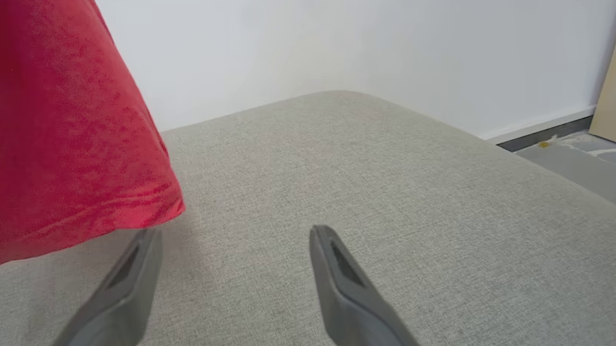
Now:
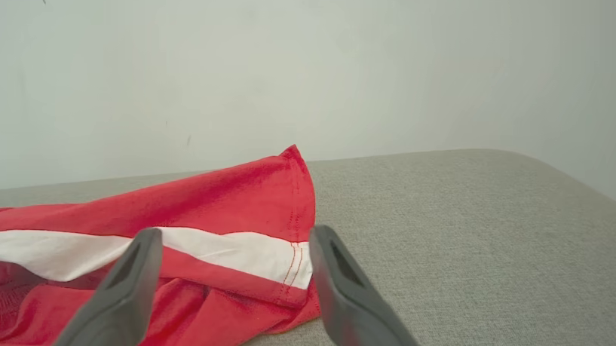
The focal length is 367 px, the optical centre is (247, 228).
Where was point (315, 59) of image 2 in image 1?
[161, 34]
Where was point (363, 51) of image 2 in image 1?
[203, 20]
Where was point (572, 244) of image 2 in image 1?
[369, 147]
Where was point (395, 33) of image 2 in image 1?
[228, 0]
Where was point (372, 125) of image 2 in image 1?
[229, 88]
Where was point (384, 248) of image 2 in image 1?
[224, 180]
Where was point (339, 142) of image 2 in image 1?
[204, 109]
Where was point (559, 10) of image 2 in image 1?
out of view
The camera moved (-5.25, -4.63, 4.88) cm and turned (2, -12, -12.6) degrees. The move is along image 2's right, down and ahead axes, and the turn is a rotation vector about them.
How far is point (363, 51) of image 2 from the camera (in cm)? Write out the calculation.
In image 1: (203, 20)
Lens distortion: small
With the camera's turn undone = (203, 20) rotated by (-2, 12, 12.6) degrees = (324, 39)
Shift in x = 324 - 363 = -39 px
Pixels from centre = 324 - 247 = 77 px
Depth = (focal length × move right - pixels from centre × move ahead) / shift = (367 × (-5.25) - 77 × 4.88) / (-39) = (-1926.75 - 375.76) / (-39) = -2302.51 / (-39) = 59.0 cm
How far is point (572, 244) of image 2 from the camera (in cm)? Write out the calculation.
In image 1: (369, 147)
Lens distortion: too large to triangulate
Depth by eye ≈ 28.7 cm
